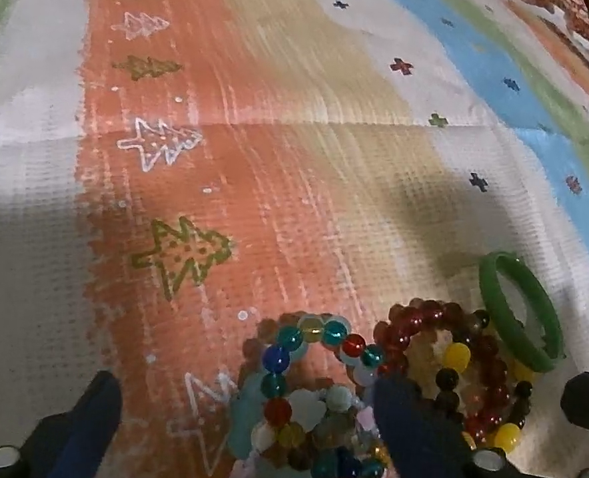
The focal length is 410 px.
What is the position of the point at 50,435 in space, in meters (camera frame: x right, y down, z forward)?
(-0.052, 0.042, 0.069)

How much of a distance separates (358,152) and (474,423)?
0.156 metres

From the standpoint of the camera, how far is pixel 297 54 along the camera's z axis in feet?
0.903

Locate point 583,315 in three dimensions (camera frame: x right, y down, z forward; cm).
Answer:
(19.4, 4.5, 22.0)

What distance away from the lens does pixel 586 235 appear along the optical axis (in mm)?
269

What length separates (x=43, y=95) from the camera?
0.193m

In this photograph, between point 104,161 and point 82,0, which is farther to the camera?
point 82,0

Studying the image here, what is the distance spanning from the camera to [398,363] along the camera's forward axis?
166 mm

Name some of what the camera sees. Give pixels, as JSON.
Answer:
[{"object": "multicoloured beaded bracelet", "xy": [294, 434]}]

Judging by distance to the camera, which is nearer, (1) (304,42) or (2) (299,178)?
(2) (299,178)

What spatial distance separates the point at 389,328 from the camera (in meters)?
0.175

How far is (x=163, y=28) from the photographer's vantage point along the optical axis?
257 millimetres

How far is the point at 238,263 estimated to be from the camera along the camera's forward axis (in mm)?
172

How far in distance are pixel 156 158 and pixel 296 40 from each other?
16.3 centimetres

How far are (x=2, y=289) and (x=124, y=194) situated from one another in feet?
0.229

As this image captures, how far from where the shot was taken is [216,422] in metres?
0.134

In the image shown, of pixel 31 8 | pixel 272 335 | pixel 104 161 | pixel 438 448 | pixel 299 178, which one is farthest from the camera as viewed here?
pixel 31 8

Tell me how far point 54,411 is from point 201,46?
0.238 m
